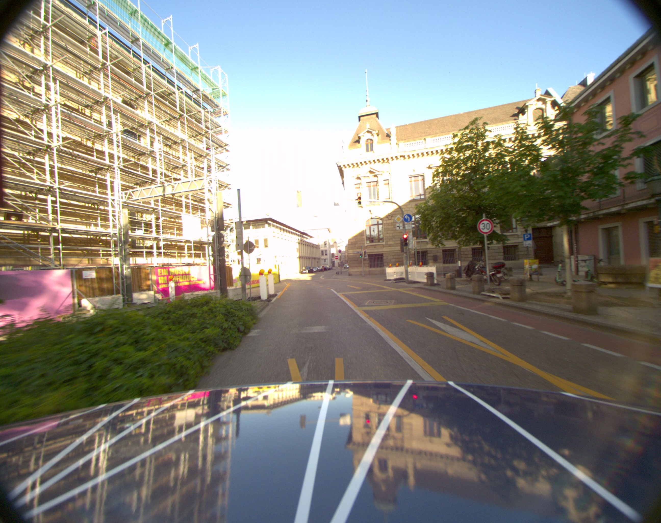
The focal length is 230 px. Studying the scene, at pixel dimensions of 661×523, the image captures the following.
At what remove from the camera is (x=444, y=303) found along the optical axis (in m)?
8.94

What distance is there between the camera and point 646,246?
1148cm

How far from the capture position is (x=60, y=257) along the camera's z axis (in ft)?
37.2

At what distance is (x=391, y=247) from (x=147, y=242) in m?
25.0

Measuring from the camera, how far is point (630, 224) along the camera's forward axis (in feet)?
39.7

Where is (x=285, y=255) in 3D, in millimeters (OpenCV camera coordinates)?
(-9685, -1763, 48185)

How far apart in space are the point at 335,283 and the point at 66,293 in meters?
16.3

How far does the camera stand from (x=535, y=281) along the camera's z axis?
15.0 metres

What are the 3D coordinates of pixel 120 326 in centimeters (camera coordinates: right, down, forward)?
(-300, 88, 329)

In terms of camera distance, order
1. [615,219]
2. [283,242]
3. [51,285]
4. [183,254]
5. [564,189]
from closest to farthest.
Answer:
[564,189], [51,285], [615,219], [183,254], [283,242]

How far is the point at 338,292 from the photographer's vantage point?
13683 mm

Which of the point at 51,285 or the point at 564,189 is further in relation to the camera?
the point at 51,285

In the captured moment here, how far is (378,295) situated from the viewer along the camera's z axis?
11745mm

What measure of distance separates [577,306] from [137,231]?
79.0 ft

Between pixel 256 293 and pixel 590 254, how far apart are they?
2170cm

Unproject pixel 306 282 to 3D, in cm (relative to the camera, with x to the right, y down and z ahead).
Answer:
(-269, 186, 2425)

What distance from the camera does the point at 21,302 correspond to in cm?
760

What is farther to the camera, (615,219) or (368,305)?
(615,219)

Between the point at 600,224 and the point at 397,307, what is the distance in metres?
15.1

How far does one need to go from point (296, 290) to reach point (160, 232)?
12.8 meters

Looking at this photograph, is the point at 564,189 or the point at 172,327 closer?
the point at 172,327

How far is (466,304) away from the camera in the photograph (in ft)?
28.3

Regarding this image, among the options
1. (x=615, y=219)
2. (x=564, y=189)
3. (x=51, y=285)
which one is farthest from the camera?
(x=615, y=219)
